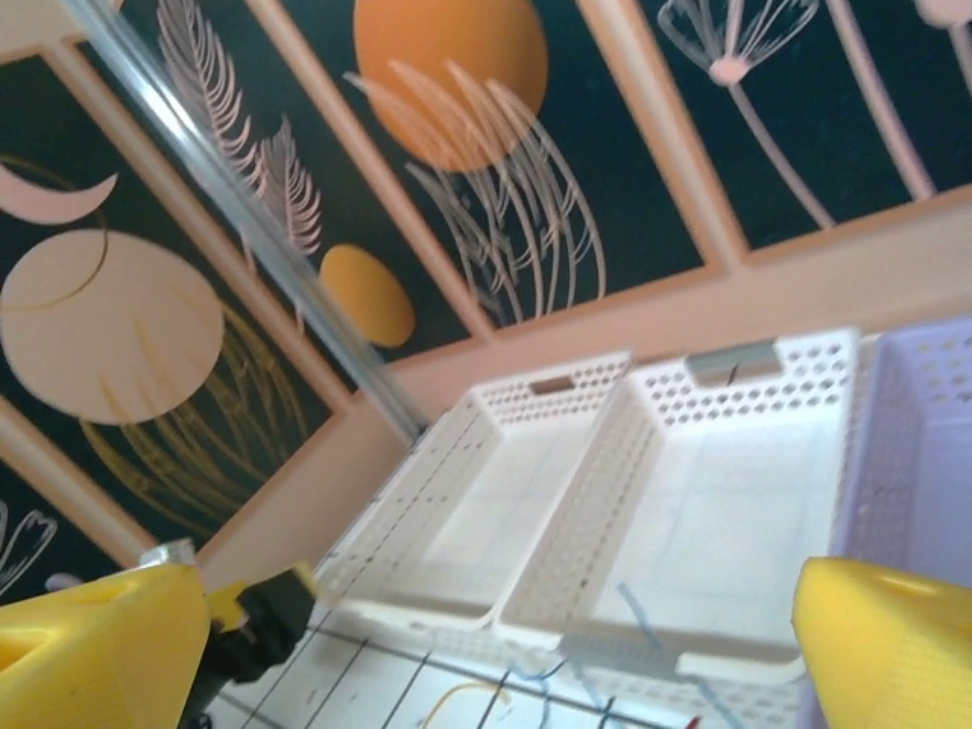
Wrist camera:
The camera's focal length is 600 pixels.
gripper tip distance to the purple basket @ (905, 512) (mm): 401
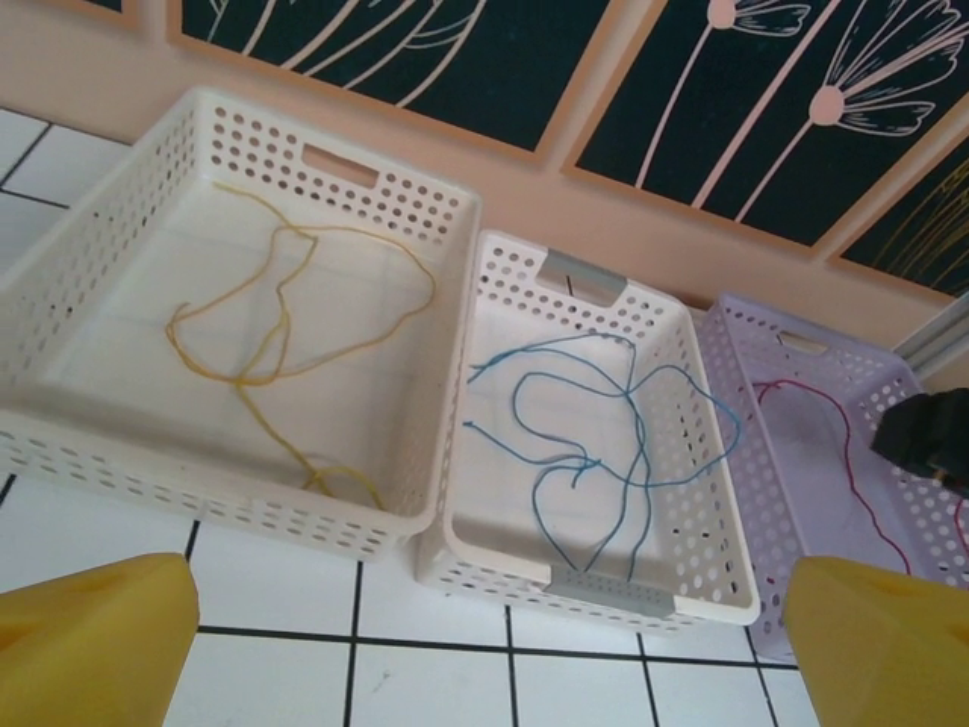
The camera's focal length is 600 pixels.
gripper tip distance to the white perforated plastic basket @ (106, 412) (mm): 363
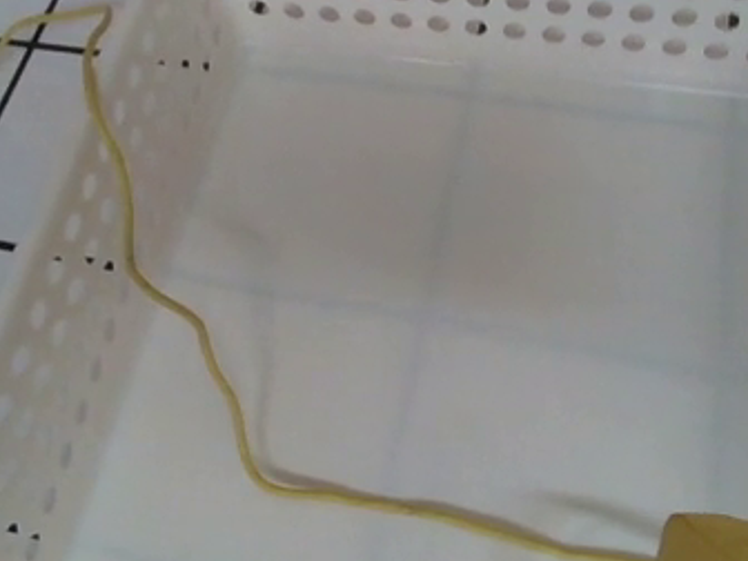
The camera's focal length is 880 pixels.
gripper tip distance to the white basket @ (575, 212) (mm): 252
